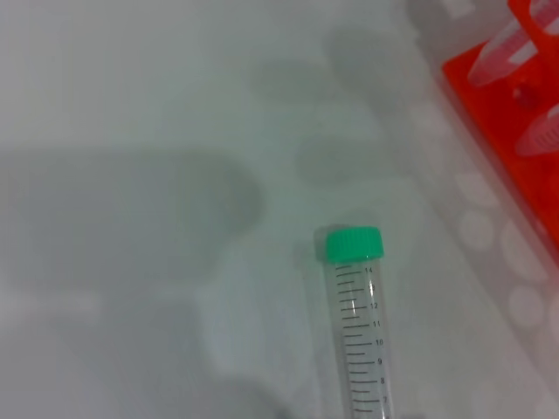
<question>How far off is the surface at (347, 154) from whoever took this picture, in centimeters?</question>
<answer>It's about 21.6cm away.</answer>
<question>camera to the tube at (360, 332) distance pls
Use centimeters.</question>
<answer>Approximately 19.5cm.</answer>
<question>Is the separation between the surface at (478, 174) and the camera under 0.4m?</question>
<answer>Yes.</answer>
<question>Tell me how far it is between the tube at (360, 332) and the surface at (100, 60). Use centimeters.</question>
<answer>Just about 13.9cm.</answer>
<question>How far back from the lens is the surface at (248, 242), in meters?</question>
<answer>0.198m, roughly.</answer>
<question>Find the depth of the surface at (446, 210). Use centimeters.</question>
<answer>It's about 22.1cm away.</answer>
